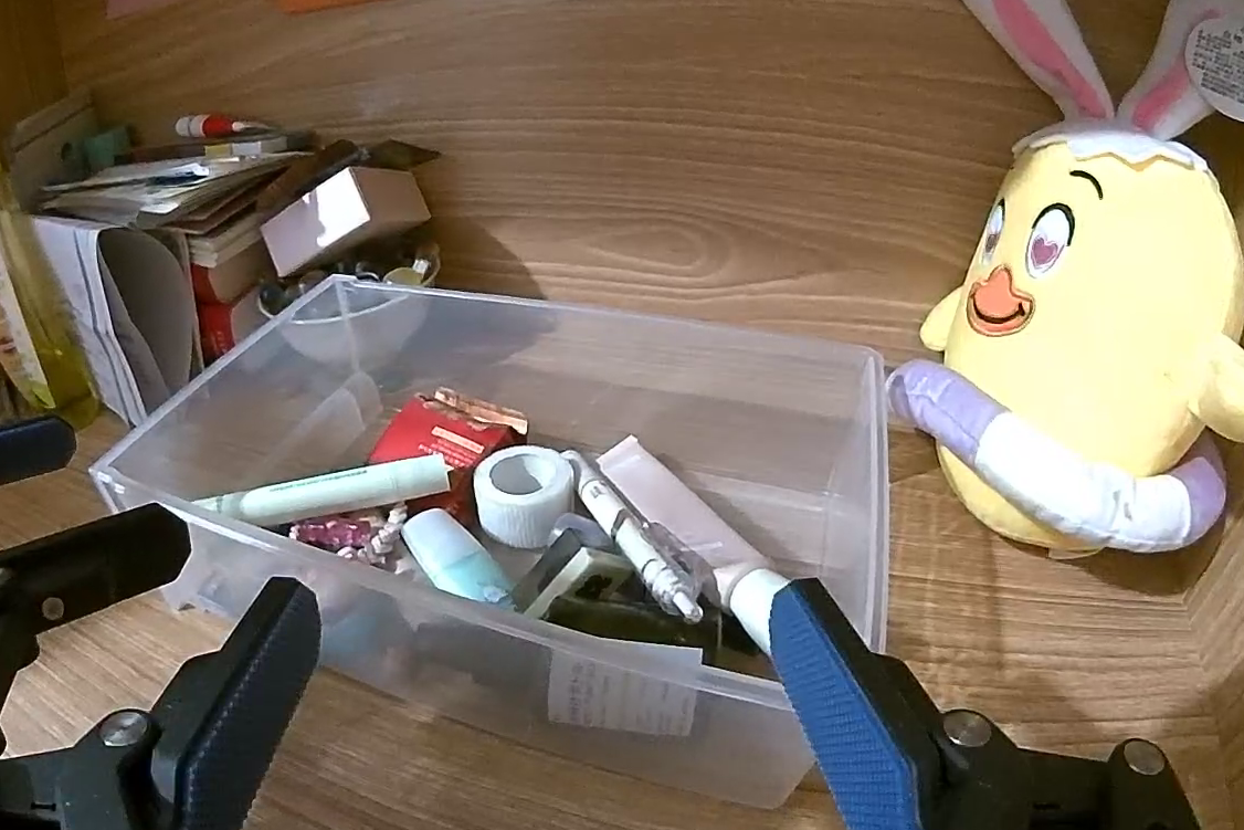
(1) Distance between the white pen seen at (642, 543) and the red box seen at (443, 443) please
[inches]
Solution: 4.2 inches
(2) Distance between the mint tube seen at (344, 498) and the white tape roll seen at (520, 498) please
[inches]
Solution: 2.7 inches
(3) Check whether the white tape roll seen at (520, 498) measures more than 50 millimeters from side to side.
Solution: no
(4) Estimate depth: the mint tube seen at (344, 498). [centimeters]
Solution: 25.6 centimeters
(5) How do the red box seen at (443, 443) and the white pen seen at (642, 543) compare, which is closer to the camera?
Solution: the white pen
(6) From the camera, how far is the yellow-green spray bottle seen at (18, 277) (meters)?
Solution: 0.315 meters
